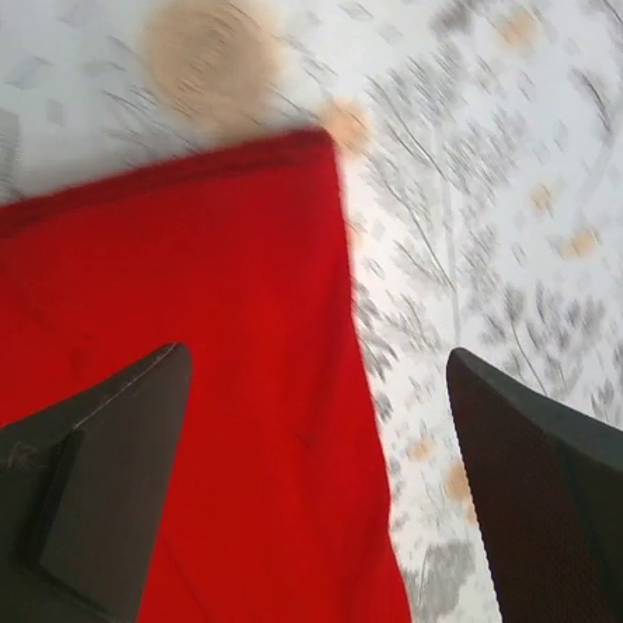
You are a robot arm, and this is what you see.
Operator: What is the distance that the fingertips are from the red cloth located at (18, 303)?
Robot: 120mm
